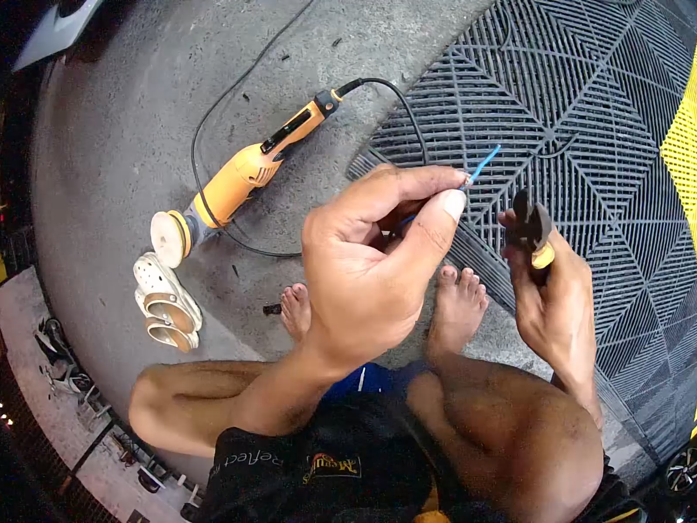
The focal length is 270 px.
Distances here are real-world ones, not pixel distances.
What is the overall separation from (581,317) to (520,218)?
25.2cm

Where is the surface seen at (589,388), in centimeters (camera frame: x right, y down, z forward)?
(21.2, 12.0, 14.8)

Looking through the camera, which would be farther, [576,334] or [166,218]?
[166,218]

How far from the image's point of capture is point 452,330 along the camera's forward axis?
404 millimetres

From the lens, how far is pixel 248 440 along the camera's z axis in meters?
0.210

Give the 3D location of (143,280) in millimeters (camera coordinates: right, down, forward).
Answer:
(-560, 53, 568)

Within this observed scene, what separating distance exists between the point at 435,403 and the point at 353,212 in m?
0.255

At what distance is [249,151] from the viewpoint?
1.236 ft

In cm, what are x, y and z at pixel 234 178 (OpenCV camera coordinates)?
(-18.3, -12.8, 38.4)

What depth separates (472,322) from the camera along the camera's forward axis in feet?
1.362

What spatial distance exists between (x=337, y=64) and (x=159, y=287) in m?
0.639

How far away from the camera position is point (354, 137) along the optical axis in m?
0.385

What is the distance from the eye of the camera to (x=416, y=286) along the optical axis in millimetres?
118

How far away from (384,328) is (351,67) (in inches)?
15.71

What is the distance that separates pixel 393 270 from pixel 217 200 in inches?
15.29

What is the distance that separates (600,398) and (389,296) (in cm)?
81.2

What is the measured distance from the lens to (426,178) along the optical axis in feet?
0.368

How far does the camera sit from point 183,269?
0.614 meters

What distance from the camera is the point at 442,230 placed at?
11.4cm
